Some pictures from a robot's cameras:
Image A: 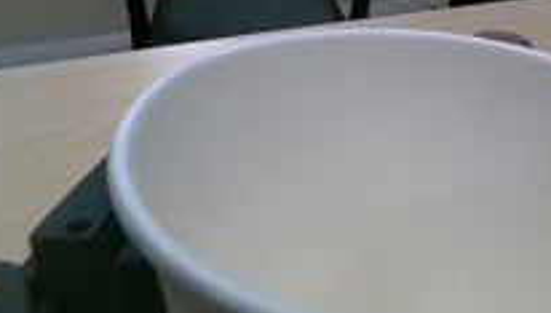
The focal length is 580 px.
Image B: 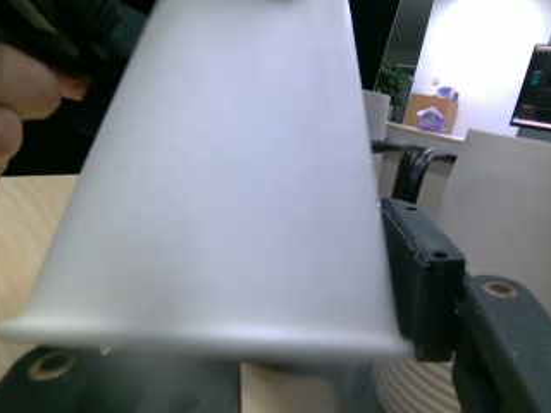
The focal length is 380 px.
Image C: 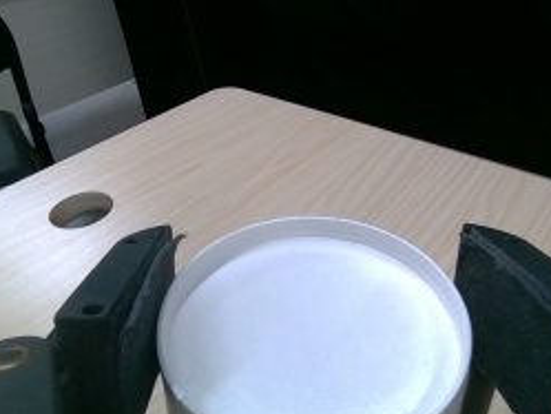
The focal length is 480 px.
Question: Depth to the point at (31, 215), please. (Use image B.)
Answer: It's about 13.5 in away.

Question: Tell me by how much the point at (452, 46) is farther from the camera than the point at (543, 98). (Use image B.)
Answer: 40.9 in.

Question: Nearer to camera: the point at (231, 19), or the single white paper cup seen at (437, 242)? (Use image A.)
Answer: I'd say the single white paper cup seen at (437, 242).

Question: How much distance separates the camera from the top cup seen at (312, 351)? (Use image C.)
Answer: 3.1 in from the camera.

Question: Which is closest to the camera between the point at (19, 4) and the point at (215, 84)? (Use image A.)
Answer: It's the point at (215, 84).

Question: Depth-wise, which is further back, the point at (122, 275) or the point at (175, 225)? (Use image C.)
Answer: It would be the point at (175, 225).

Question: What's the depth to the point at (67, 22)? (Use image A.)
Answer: Around 57.2 in.

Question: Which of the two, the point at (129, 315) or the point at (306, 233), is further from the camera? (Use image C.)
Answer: The point at (306, 233) is more distant.

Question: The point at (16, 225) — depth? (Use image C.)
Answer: The camera is 14.5 in from the point at (16, 225).

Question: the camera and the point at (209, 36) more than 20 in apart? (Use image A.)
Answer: yes

